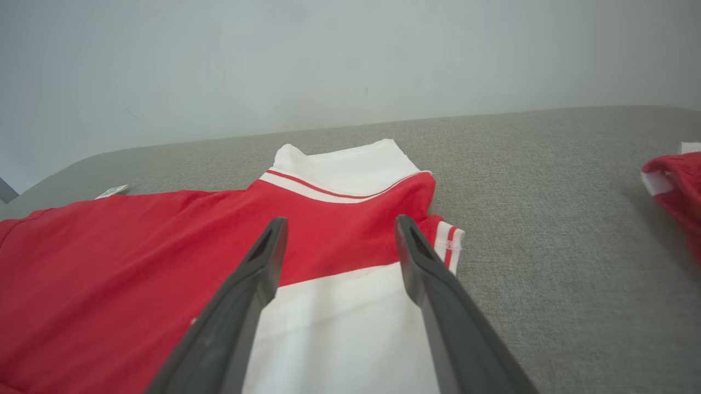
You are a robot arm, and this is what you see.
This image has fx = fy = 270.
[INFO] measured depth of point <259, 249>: 92 millimetres.
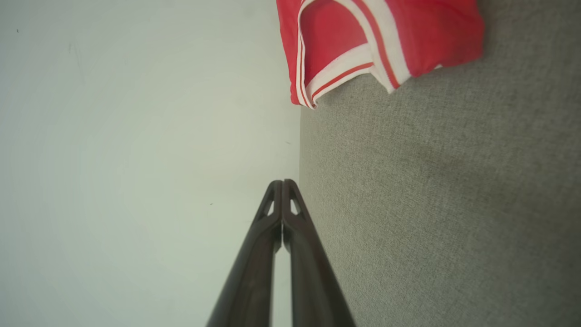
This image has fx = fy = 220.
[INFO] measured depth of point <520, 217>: 128 millimetres.
